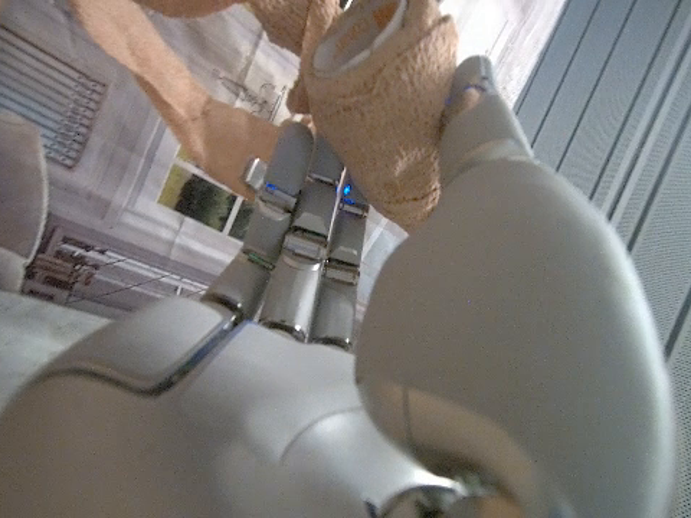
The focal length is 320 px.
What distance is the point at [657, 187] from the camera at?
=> 113.1 centimeters.
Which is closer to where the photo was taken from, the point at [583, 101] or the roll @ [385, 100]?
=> The roll @ [385, 100].
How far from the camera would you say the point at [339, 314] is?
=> 12.2 centimeters.
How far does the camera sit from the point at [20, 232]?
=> 49.6 centimeters.
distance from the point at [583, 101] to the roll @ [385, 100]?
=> 193.0 centimeters.
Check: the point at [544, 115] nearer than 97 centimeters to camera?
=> No.
